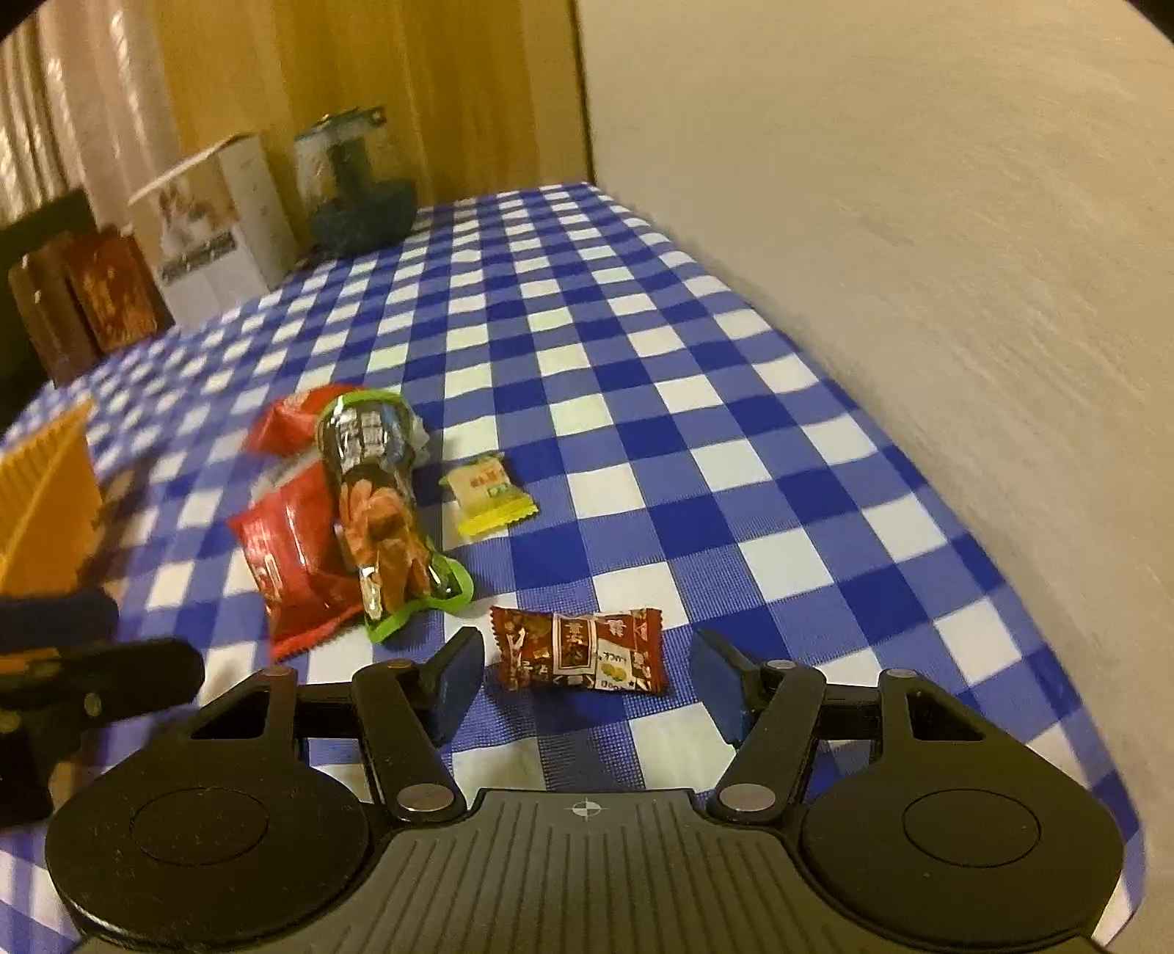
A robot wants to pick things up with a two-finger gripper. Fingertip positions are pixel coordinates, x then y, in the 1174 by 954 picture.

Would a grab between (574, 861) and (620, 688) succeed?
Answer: No

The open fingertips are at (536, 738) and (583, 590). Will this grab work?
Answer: Yes

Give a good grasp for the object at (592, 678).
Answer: [[575, 598], [583, 729]]

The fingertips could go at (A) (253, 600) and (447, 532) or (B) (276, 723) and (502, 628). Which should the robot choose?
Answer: A

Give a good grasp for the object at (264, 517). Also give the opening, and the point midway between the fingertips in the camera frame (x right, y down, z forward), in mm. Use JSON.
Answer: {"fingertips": [[253, 594], [437, 504]], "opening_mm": 89, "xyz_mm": [-98, 17, 206]}

